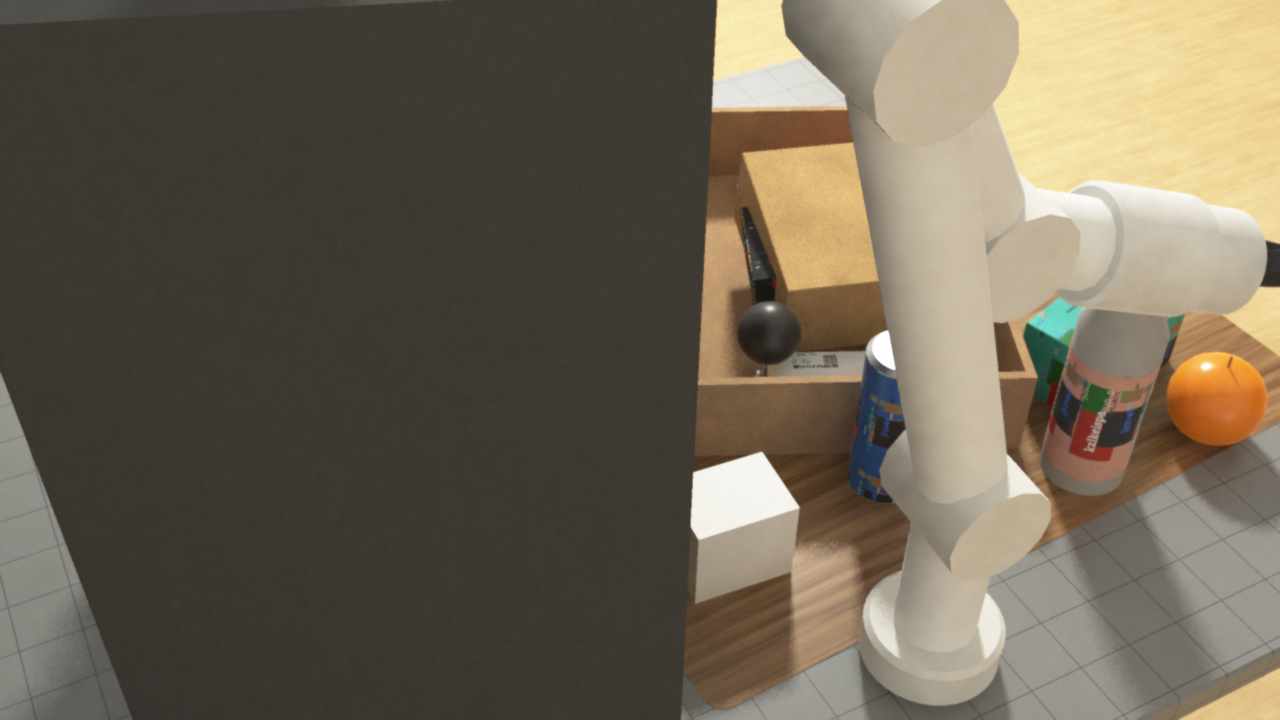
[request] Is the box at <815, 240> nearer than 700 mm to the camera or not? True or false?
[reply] false
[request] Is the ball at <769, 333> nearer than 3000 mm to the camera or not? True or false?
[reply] true
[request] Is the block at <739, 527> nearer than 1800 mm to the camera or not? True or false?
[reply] true
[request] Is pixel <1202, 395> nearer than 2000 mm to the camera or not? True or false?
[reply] true
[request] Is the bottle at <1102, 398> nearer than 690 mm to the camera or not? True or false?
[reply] false
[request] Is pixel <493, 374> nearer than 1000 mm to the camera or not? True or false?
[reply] true
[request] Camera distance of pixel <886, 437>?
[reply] 1047 mm
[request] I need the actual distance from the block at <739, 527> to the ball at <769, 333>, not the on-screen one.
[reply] 179 mm
